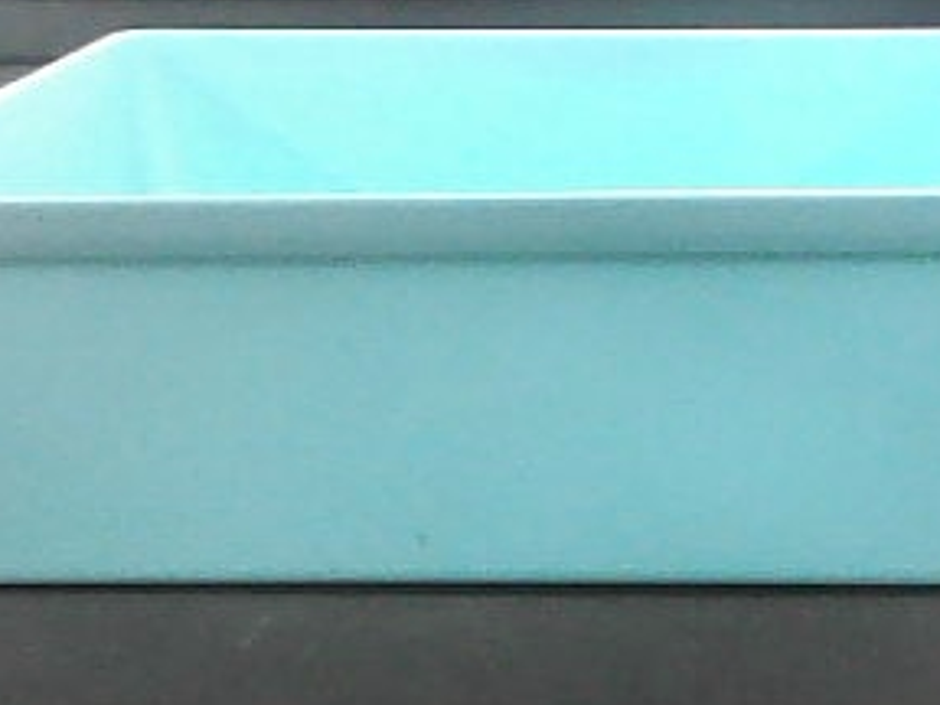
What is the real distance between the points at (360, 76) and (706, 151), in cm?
12.6
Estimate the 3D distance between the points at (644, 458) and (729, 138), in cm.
23.0
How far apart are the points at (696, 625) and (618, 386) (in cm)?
6.0
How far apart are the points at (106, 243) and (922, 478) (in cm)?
19.2
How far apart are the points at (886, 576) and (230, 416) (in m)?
0.161
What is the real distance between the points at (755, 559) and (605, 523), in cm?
3.7
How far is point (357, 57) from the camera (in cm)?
56.9
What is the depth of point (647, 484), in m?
0.382
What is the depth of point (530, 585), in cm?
39.4
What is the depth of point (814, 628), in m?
0.381
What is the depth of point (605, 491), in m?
0.384
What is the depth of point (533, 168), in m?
0.579
